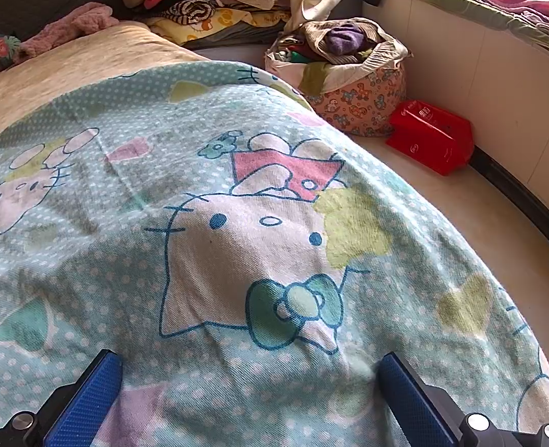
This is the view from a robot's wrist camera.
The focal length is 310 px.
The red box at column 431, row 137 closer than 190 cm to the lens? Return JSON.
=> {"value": true}
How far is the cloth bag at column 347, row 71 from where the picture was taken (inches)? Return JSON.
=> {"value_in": 39.5}
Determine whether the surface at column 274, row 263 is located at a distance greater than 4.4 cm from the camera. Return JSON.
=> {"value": true}
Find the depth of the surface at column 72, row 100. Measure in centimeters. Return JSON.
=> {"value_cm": 22.3}
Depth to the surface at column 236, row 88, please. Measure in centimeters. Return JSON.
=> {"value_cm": 23.7}
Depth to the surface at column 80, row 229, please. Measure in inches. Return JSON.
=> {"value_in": 4.7}
